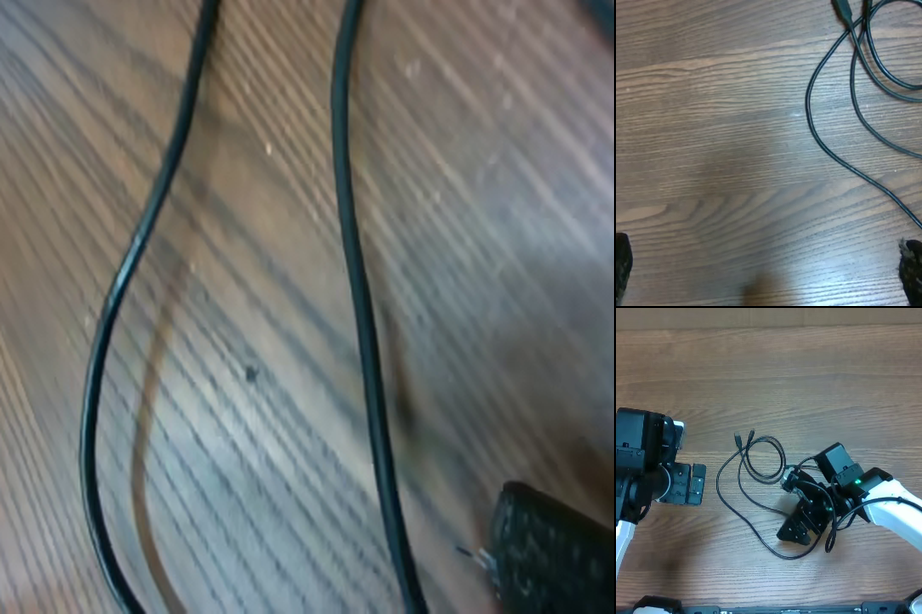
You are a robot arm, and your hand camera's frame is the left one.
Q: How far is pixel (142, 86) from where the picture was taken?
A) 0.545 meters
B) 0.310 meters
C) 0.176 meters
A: C
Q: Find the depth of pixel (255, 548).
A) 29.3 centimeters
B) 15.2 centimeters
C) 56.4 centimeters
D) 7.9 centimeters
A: B
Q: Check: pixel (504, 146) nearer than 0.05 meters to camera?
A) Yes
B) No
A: B
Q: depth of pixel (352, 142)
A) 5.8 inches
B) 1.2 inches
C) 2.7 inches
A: A
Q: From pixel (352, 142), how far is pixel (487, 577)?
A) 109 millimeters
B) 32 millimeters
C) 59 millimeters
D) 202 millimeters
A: A
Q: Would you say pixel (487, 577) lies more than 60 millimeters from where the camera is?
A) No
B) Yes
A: B
